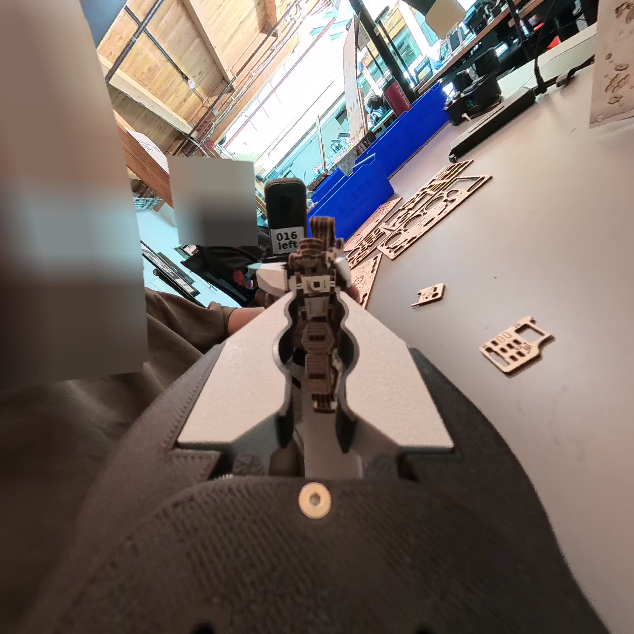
> What's the range from the camera to the spot at (535,457)? Tell me briefly.
12.7 centimeters from the camera.
> Could you estimate how much farther the blue bin at (377,164) is from the camera than the spot at (517,287)? Answer in a sentence.
Depth difference is 43.2 centimeters.
> Do you think the model at (317,343) or the spot at (283,485) is closer to the camera? Answer in a sentence.
The spot at (283,485) is nearer the lens.
> What's the camera's distance to the spot at (188,366)? Tell me briefly.
Looks like 35.0 centimeters.
> Need the farther of the spot at (156,223) and the spot at (377,126) from the camera. Answer in a sentence.
It's the spot at (156,223).
> If you measured straight from the blue bin at (377,164) to the model at (317,343) with a ruler, what would you get? Tell me briefly.
approx 63.2 centimeters
> Give me the depth of the spot at (230,272). Tell me briefly.
Somewhere near 142.7 centimeters.
> Could you tell me how far apart the spot at (230,272) and the spot at (535,457) really are? Answer in a sentence.
I'd say 145.0 centimeters.
